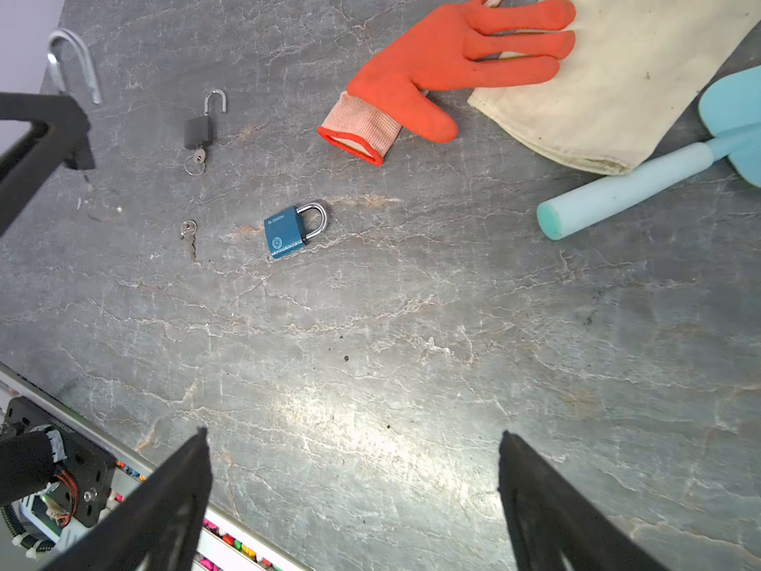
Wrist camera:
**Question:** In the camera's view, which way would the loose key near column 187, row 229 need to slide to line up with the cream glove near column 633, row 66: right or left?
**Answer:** right

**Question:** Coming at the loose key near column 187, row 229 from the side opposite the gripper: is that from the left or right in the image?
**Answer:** left

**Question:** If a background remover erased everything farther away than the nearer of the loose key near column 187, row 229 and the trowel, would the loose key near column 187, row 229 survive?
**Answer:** no

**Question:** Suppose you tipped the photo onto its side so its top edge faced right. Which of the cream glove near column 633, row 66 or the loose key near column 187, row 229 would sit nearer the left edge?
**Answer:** the loose key

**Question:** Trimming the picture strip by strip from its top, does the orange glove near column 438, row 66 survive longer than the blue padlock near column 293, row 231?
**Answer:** no

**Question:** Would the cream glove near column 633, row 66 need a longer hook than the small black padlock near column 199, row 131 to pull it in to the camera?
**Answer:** no

